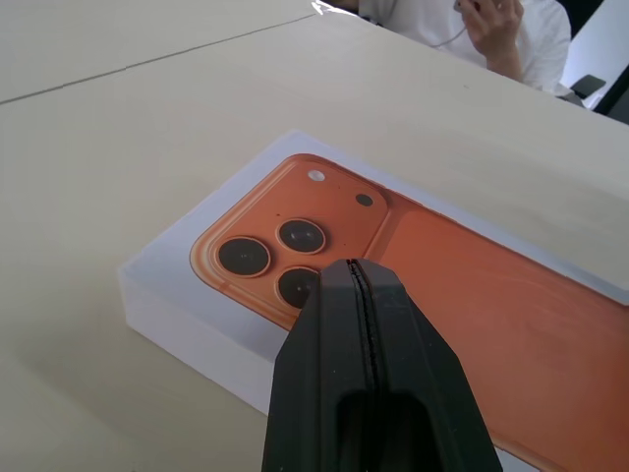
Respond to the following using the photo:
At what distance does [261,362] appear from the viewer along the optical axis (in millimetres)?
95

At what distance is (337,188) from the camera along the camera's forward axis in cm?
14.4

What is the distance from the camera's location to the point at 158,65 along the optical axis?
0.242 m

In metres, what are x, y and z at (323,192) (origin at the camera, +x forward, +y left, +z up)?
(0.141, -0.003, 0.015)

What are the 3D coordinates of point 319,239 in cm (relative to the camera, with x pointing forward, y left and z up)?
(12.5, -0.2, -0.2)

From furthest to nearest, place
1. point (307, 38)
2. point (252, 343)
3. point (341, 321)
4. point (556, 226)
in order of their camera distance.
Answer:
point (307, 38) → point (556, 226) → point (252, 343) → point (341, 321)

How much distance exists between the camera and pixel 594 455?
0.094 meters

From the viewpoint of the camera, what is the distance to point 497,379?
0.336 ft

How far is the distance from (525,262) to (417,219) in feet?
0.137

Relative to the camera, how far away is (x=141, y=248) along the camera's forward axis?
0.141 meters

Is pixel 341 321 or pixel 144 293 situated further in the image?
pixel 144 293

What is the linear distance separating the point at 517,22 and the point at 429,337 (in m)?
0.791

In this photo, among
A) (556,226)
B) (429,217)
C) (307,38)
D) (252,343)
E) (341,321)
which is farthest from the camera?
(307,38)

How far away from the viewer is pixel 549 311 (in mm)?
126

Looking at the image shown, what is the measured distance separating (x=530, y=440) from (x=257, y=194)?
103mm

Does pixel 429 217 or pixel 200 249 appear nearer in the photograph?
pixel 200 249

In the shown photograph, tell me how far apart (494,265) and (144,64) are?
0.227 meters

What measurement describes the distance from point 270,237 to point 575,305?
0.342ft

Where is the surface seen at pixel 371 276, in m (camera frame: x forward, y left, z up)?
(0.086, -0.012, -0.009)

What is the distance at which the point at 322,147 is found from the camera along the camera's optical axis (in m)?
0.159

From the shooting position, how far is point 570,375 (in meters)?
0.109

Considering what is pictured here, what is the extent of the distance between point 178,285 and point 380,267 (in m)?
0.052

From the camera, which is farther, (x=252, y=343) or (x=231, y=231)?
(x=231, y=231)
